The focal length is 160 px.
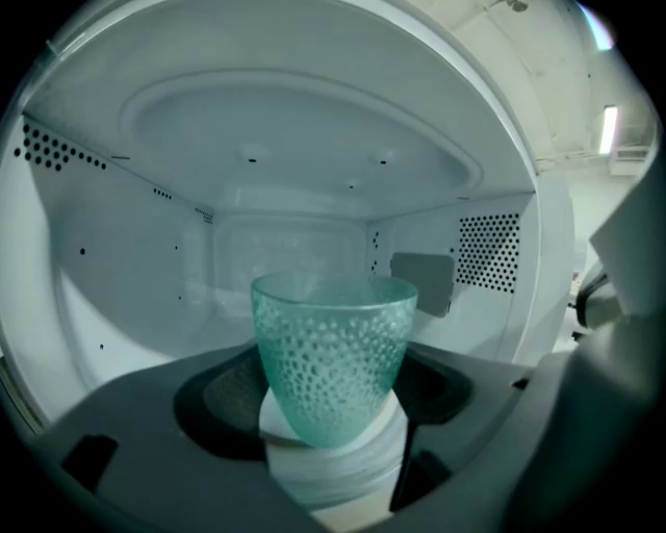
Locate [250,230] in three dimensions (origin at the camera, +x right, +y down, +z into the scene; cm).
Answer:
(-14.2, -6.2, 24.9)

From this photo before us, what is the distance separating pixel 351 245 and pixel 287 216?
135 millimetres

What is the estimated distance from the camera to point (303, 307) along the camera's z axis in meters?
0.043

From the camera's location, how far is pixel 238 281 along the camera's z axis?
0.246 metres

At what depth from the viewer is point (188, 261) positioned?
0.578 feet

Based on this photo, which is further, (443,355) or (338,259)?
(338,259)

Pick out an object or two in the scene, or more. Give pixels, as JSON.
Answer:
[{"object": "teal dimpled glass cup", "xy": [333, 353]}]

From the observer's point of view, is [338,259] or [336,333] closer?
[336,333]

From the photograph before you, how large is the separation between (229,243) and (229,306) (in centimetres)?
10.9

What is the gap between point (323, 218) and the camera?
280 mm

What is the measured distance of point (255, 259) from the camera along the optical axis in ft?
0.838

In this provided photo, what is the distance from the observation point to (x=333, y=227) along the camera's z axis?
298 mm

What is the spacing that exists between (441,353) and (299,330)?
0.194 ft

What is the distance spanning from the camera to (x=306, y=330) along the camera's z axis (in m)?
0.044

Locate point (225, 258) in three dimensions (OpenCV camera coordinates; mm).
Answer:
(-183, -13, 237)

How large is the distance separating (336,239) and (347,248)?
0.090 ft

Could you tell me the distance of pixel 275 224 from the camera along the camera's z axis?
263 millimetres
